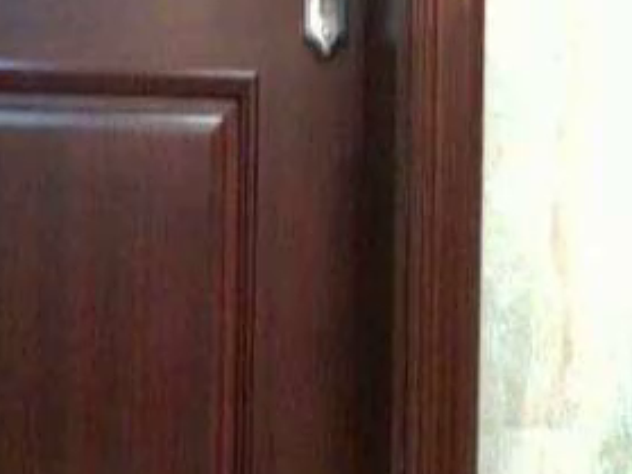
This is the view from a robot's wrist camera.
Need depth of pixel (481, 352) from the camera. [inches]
About 27.8 in

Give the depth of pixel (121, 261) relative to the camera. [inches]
About 29.2 in

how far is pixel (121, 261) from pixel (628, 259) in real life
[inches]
About 19.3 in

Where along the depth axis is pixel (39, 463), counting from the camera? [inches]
About 28.1 in

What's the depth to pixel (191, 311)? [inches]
About 29.7 in

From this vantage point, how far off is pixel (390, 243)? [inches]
About 28.2 in

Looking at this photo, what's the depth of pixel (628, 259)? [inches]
About 29.2 in

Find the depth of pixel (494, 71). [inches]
About 28.6 in

